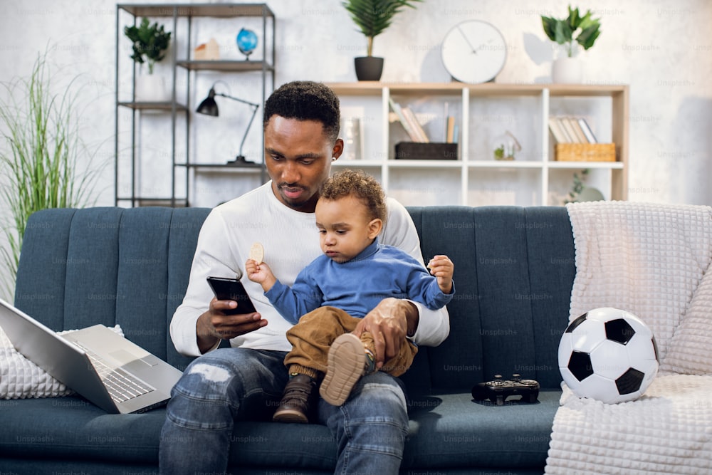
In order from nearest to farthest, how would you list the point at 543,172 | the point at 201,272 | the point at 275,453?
the point at 275,453 → the point at 201,272 → the point at 543,172

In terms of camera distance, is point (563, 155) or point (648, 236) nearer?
point (648, 236)

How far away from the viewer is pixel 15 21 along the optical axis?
4051mm

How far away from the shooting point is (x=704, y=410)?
4.85 feet

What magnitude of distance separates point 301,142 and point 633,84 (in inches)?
115

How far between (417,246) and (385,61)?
2.44 meters

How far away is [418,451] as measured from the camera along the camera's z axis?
1.47m

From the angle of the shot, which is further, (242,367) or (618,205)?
(618,205)

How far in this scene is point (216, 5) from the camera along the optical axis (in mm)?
3848

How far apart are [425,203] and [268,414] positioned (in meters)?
2.57

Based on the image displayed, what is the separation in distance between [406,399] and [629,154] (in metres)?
2.96

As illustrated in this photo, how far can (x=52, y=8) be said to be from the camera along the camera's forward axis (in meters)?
4.04

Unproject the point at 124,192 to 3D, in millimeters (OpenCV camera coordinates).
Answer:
(-1389, -270, 4086)

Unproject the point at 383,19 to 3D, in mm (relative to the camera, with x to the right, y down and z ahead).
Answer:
(148, -1178, 3674)

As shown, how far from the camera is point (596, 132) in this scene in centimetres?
400

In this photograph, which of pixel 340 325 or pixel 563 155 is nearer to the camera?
pixel 340 325

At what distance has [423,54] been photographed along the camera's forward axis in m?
4.00

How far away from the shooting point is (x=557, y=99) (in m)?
4.02

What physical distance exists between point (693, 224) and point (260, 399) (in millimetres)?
1352

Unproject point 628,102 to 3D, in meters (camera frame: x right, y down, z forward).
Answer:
(1.50, -0.74, 3.73)

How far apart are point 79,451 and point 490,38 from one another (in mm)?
3093

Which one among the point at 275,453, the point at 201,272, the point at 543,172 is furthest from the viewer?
the point at 543,172

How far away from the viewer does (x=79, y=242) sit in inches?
79.4
